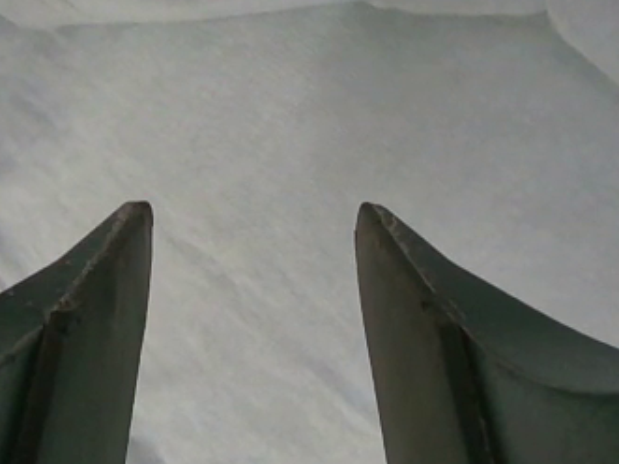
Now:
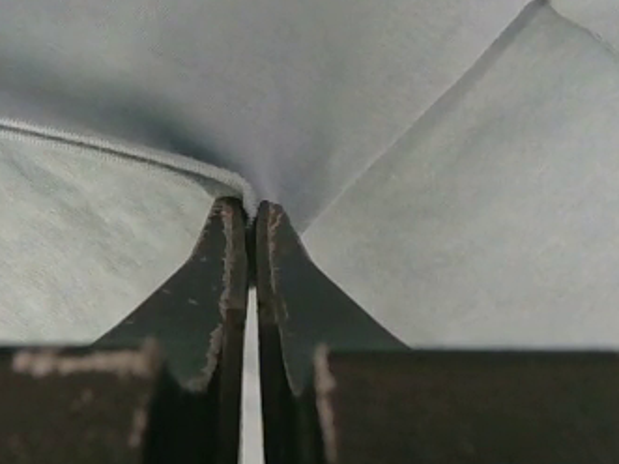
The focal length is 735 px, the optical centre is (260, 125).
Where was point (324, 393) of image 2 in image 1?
on the gripper
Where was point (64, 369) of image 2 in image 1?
on the gripper
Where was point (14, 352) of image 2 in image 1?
on the gripper
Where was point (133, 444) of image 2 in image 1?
on the gripper
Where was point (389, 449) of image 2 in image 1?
on the gripper
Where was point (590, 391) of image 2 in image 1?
on the gripper
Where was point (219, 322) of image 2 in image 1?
on the gripper
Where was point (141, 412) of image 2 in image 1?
on the gripper
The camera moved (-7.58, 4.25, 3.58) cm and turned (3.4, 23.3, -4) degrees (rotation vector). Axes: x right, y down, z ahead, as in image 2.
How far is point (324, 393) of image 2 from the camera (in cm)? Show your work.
Match in image 1: it moves with the camera, so can't triangulate
Depth by eye ≈ 3.4 cm
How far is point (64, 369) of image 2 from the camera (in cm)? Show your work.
Match in image 1: it moves with the camera, so can't triangulate
Depth by eye ≈ 3.4 cm
